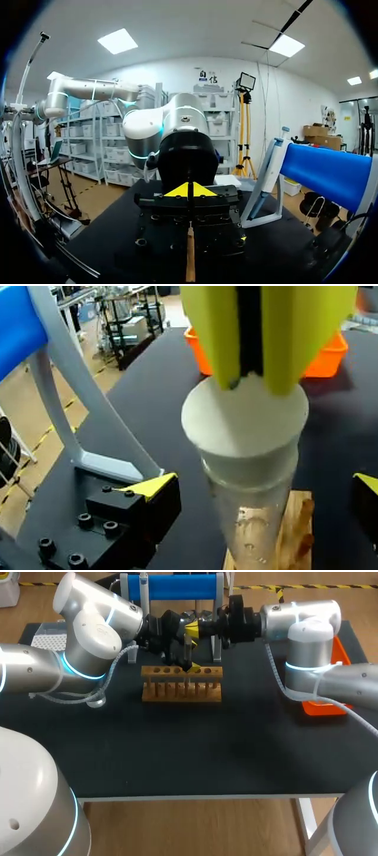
Along the viewing direction, how far away is the spot at (348, 434)? (in mm)
=> Depth: 279 mm.
Along the viewing direction, how far away is the spot at (201, 471)? (in mm)
=> Depth: 306 mm.
Along the viewing direction, how far away is the spot at (361, 385)? (in mm)
=> Depth: 337 mm.
Along the viewing direction, how far away is the spot at (184, 456)? (in mm)
=> Depth: 328 mm.
